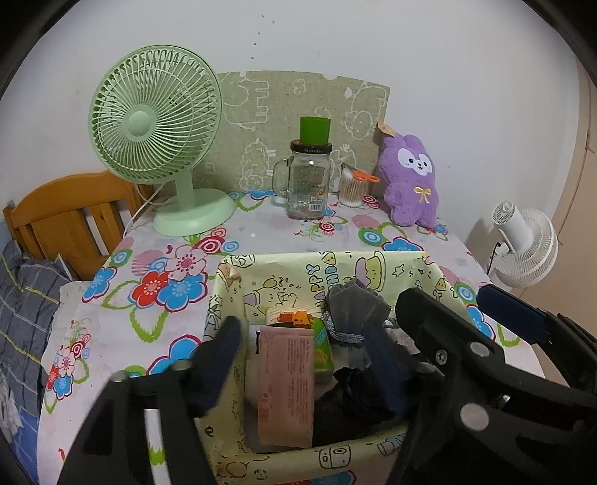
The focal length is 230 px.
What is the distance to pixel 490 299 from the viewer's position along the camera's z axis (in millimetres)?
106

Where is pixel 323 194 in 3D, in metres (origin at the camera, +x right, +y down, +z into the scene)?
(0.040, -0.118, 0.398)

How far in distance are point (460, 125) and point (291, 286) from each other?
2.052ft

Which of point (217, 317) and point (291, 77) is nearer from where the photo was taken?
point (217, 317)

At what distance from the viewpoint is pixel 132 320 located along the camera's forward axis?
0.738 feet

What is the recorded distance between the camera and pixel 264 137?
0.445m

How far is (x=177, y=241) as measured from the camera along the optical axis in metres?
0.352

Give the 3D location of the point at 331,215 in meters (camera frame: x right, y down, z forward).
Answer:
(0.062, -0.091, 0.447)

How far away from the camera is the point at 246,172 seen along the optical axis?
19.43 inches

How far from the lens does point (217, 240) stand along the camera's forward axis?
0.363 m

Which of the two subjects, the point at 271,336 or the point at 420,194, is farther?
the point at 420,194

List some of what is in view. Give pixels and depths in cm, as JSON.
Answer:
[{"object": "pink packet", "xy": [286, 388], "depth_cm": 13.4}]

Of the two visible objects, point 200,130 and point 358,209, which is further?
point 358,209

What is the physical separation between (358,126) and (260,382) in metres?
0.514

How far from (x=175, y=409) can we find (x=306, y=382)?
0.100 meters

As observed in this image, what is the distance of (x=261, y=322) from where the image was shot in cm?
22.5

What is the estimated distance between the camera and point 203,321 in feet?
0.794

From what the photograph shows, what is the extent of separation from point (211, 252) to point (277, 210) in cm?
16.9
